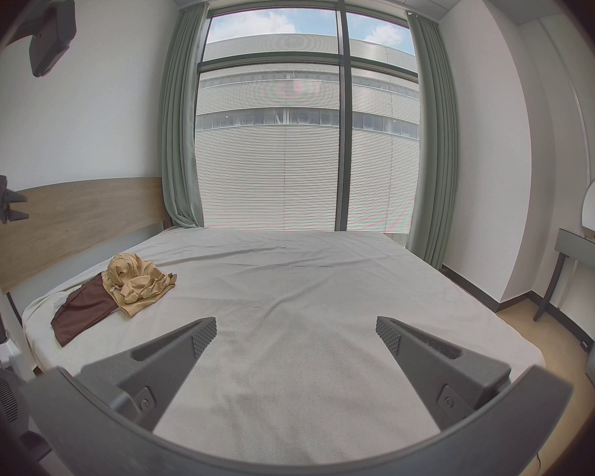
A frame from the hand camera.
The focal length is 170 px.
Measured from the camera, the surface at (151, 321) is 40.9 cm away.
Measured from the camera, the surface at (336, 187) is 152.7 cm away.
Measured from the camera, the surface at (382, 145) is 131.0 cm away.
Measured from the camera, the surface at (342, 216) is 147.3 cm away.
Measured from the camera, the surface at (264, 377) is 30.7 cm away.
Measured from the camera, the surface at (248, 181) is 146.6 cm away.
